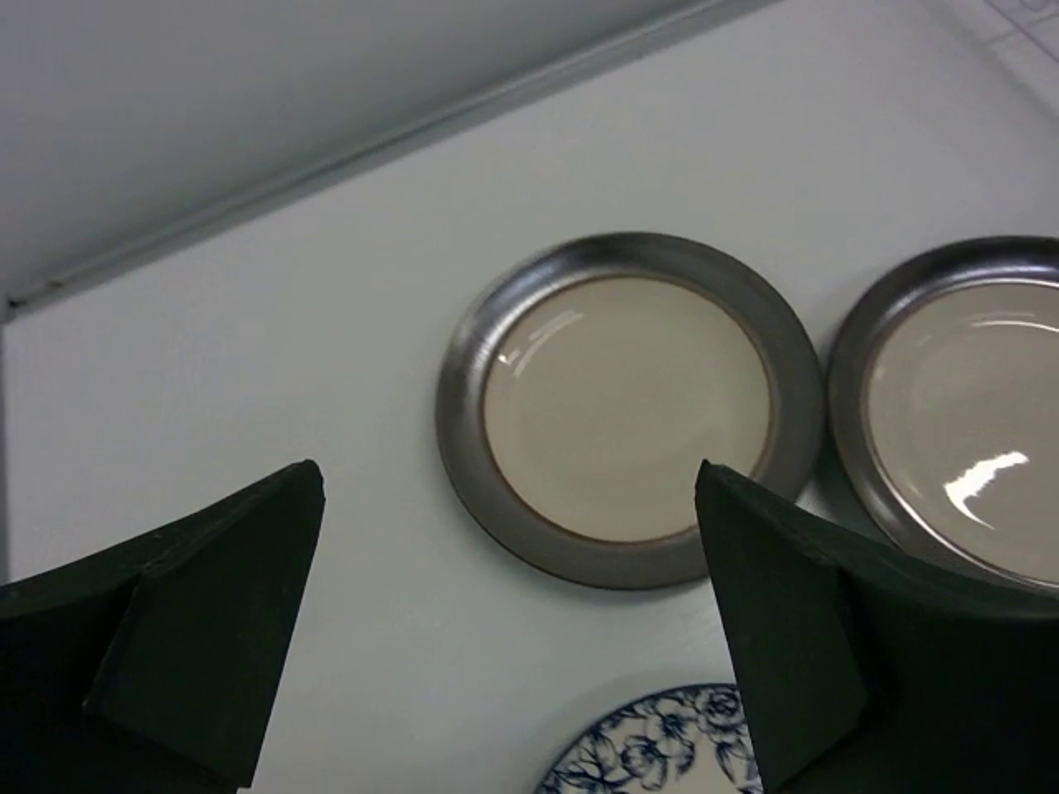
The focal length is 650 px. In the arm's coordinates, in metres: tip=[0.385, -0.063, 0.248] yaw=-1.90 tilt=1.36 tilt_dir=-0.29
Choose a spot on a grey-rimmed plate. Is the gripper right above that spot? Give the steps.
Grey-rimmed plate: at (667, 561)
Where the gripper would land: (601, 626)
Offset right in the picture ~ 0.038 m
Offset up in the picture ~ 0.028 m
Picture right, in the arm's axes = (cos(yaw), sin(yaw)) = (cos(-1.90), sin(-1.90)) = (-0.323, -0.946)
Picture up, in the arm's axes = (-sin(yaw), cos(yaw)) = (0.946, -0.323)
Move = offset right * picture right + offset up * picture up = 0.038 * (-0.323, -0.946) + 0.028 * (0.946, -0.323) = (0.014, -0.045) m
New position = tip + move = (0.385, -0.063) + (0.014, -0.045) = (0.399, -0.108) m
Length of the move = sqrt(0.014**2 + (-0.045)**2) = 0.047 m
Lined up (within 0.02 m)? 0.047 >= 0.02, so no
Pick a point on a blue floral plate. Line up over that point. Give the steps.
Blue floral plate: at (679, 740)
Where the gripper would land: (601, 626)
Offset right in the picture ~ 0.036 m
Offset up in the picture ~ -0.056 m
Picture right, in the arm's axes = (cos(yaw), sin(yaw)) = (cos(-1.90), sin(-1.90)) = (-0.323, -0.946)
Picture up, in the arm's axes = (-sin(yaw), cos(yaw)) = (0.946, -0.323)
Move = offset right * picture right + offset up * picture up = 0.036 * (-0.323, -0.946) + (-0.056) * (0.946, -0.323) = (-0.065, -0.016) m
New position = tip + move = (0.385, -0.063) + (-0.065, -0.016) = (0.320, -0.079) m
Length of the move = sqrt((-0.065)**2 + (-0.016)**2) = 0.067 m
Lined up to begin with (within 0.02 m)? 0.067 >= 0.02, so no
